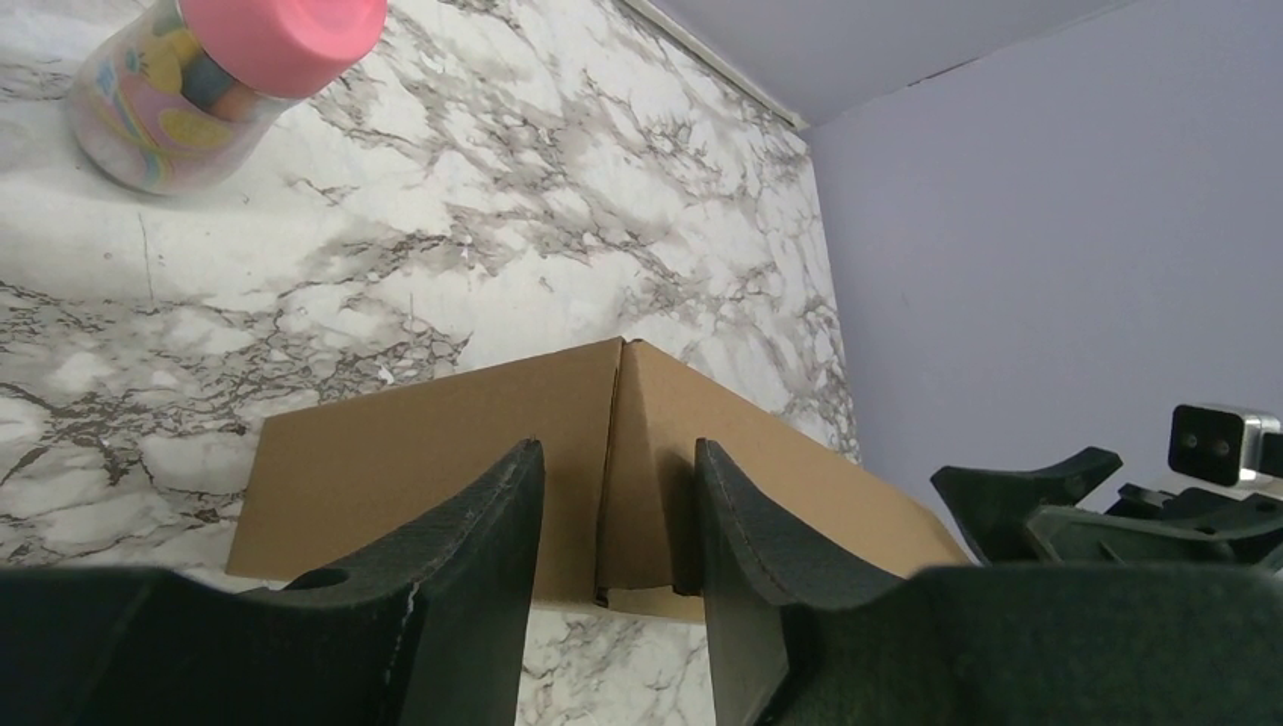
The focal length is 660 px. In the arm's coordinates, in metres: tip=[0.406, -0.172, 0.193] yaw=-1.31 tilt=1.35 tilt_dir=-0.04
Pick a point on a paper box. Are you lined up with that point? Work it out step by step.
Paper box: pixel (424, 454)
Spot straight below the gripper: (615, 453)
Error right in the picture: about -0.005 m
Error up in the picture: about 0.008 m
Picture right, in the arm's axes = (cos(yaw), sin(yaw)) = (cos(-1.31), sin(-1.31)) = (0.258, -0.966)
Picture up, in the arm's axes = (-sin(yaw), cos(yaw)) = (0.966, 0.258)
Move = error right * picture right + error up * picture up = -0.005 * (0.258, -0.966) + 0.008 * (0.966, 0.258) = (0.006, 0.007) m
New position = tip + move = (0.406, -0.172) + (0.006, 0.007) = (0.412, -0.165) m
Distance to move = sqrt(0.006^2 + 0.007^2) = 0.009 m
Lined up (within 0.02 m)? 0.009 < 0.02, so yes
